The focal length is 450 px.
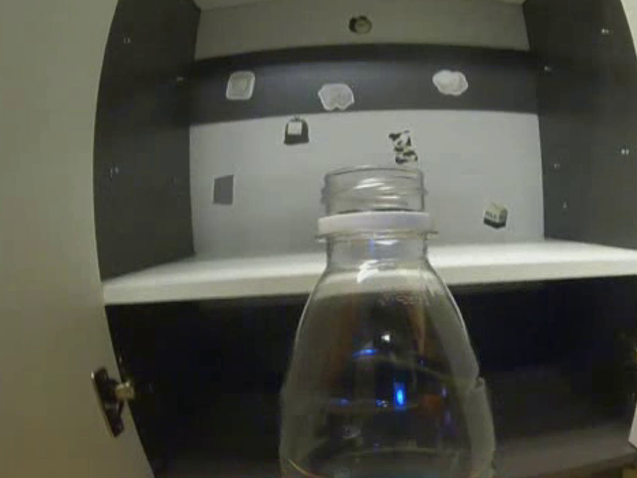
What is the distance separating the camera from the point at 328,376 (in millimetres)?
104

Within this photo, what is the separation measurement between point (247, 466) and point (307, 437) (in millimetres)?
298

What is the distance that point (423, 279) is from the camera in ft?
0.363

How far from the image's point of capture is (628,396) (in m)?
0.305

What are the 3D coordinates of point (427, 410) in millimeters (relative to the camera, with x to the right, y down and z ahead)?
(26, 47, 96)

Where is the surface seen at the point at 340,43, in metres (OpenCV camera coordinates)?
(0.019, -0.325, 0.577)

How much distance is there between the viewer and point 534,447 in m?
0.315

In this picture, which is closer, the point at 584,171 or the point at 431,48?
the point at 584,171

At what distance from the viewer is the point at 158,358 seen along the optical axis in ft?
1.301

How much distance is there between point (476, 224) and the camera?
577mm

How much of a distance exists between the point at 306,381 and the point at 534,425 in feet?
1.191

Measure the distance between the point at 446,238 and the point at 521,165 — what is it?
164mm

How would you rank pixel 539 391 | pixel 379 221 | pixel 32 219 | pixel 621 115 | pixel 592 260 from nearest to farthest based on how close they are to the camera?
pixel 379 221, pixel 32 219, pixel 592 260, pixel 621 115, pixel 539 391

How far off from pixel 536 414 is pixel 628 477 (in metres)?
0.190

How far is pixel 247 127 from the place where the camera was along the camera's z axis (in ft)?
1.931

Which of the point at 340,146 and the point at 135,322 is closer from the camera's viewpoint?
the point at 135,322

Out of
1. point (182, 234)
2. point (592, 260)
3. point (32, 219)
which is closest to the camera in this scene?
point (32, 219)

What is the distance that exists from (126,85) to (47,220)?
21.4 cm

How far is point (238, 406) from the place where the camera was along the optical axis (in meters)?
0.465

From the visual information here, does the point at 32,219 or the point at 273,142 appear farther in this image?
the point at 273,142

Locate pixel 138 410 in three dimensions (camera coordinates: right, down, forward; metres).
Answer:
(-0.163, 0.159, 0.330)

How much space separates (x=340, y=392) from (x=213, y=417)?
402mm

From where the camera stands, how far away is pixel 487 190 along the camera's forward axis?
573mm
